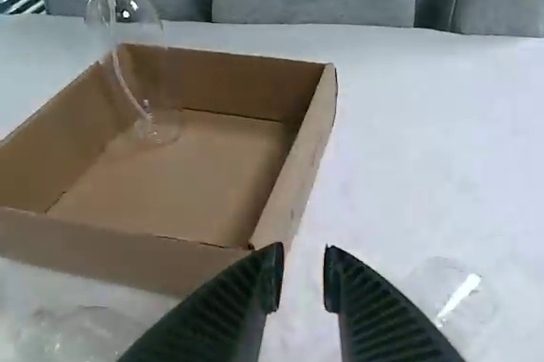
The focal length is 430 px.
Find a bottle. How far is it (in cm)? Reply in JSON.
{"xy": [121, 17], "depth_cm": 25.1}
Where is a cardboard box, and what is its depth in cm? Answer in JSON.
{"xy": [102, 206], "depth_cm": 26.7}
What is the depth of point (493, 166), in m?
0.29
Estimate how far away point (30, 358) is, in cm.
19.7
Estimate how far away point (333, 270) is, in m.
0.13
